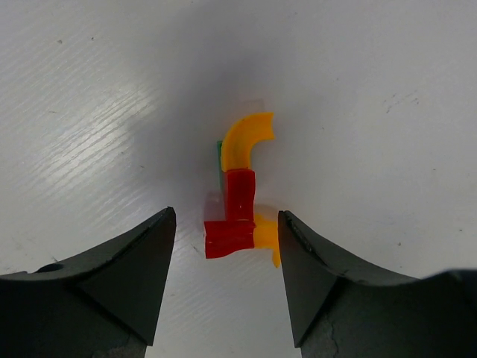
<question>how wide the small red plastic brick near (239, 180) is? (in m) Answer in a sentence.</question>
<answer>In reality, the small red plastic brick near (239, 180) is 0.018 m wide.</answer>
<question>What is the distance between the camera and the small red plastic brick near (239, 180)? (in m) Answer in a sentence.</question>
<answer>The small red plastic brick near (239, 180) lies at roughly 0.165 m from the camera.</answer>
